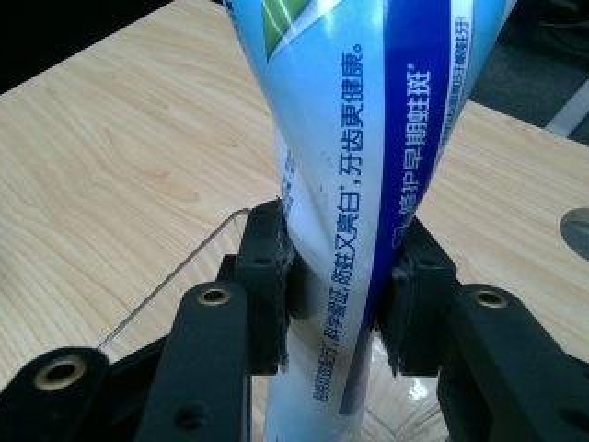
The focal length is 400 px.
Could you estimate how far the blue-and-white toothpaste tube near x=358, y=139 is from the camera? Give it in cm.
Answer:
6.2 cm.
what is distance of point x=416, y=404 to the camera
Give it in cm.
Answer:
22.3 cm.
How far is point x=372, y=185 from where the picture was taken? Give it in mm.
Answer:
66 mm.
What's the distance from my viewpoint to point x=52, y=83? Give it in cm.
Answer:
43.7 cm.
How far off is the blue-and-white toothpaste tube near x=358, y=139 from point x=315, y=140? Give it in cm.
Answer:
0.7 cm.
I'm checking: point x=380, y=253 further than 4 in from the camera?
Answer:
No.
